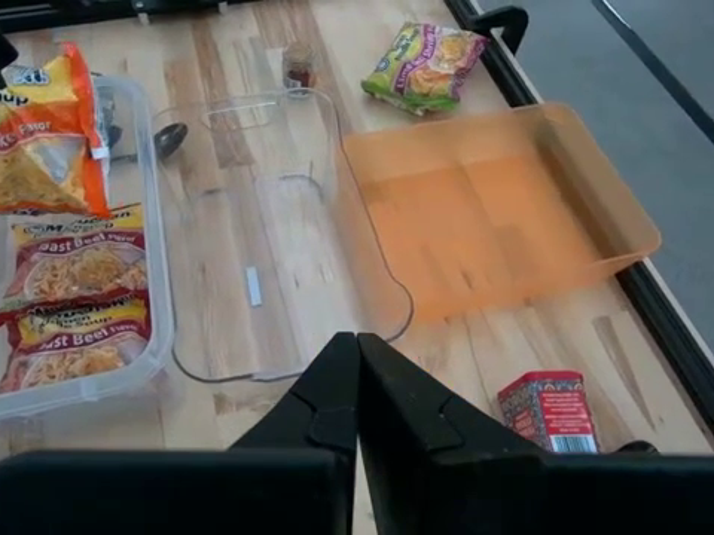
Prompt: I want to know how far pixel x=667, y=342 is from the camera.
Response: approximately 46.7 cm

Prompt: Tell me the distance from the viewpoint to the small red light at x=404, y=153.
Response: no small red light in view

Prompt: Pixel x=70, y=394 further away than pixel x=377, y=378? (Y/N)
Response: Y

